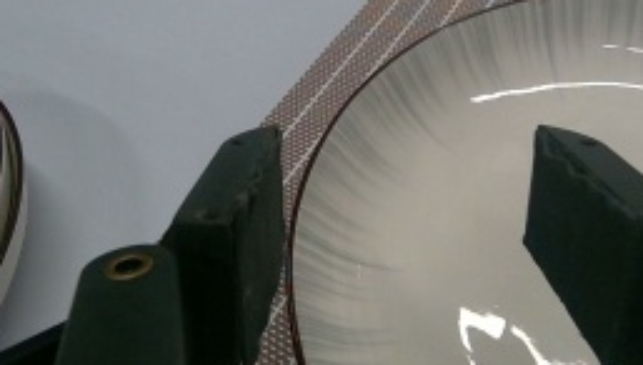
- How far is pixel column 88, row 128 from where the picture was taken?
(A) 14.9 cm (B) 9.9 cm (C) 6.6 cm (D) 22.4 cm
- D
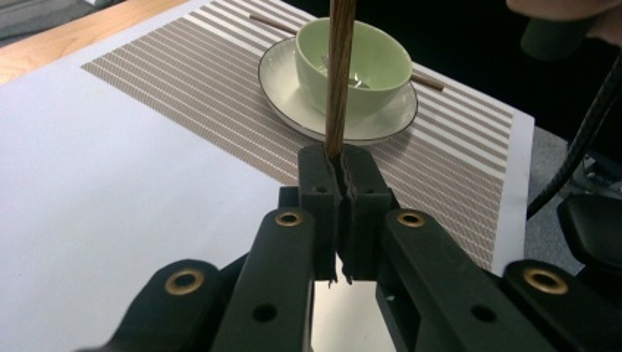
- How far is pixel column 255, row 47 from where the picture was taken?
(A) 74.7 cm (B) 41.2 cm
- B
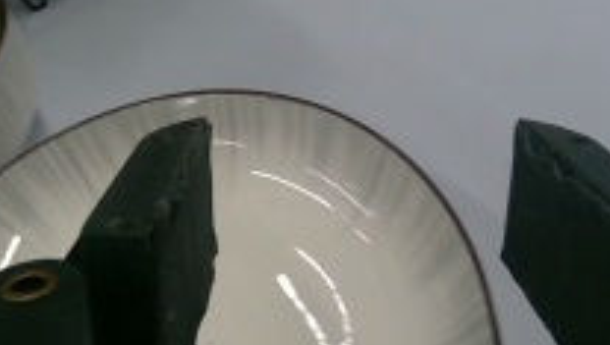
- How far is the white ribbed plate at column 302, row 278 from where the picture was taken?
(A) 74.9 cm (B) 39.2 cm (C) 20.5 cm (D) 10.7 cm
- C
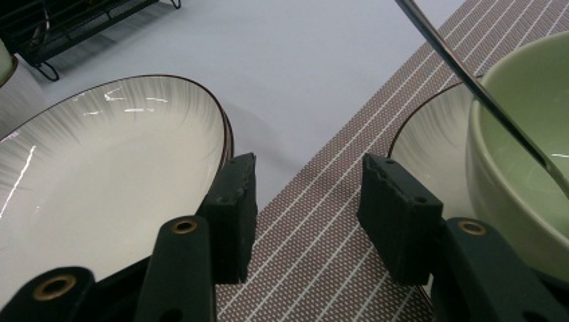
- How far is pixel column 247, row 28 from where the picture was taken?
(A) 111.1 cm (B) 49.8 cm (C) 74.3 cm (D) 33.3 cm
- D
